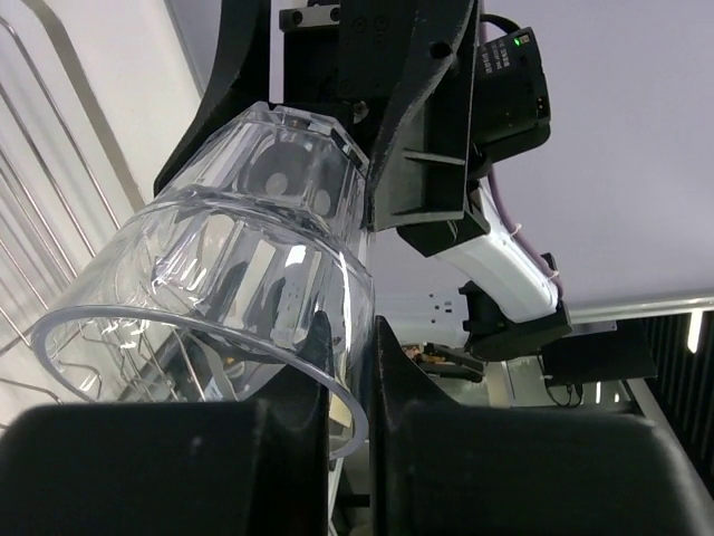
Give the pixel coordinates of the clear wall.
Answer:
[346,303]

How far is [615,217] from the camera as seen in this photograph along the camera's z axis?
74.2 centimetres

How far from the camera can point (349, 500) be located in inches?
141.22

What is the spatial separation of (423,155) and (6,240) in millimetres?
349

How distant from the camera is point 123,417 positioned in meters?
0.035

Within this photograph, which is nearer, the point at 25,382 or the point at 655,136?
the point at 25,382

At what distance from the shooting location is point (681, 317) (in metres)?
3.875

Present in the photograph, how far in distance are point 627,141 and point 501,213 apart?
0.435 m

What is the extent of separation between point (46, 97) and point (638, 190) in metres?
0.811

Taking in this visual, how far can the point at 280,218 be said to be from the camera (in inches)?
4.26

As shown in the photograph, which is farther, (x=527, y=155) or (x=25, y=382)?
(x=527, y=155)

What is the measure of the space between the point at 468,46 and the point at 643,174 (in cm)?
67.3

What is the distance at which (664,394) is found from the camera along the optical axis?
4.112 meters

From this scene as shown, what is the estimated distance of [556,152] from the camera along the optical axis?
702mm

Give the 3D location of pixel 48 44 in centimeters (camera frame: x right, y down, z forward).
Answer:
(-28.9, -21.1, 40.5)

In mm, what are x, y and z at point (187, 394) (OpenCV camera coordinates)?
(-52, 38, 133)

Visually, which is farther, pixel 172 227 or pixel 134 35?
pixel 134 35

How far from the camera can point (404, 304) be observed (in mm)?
531
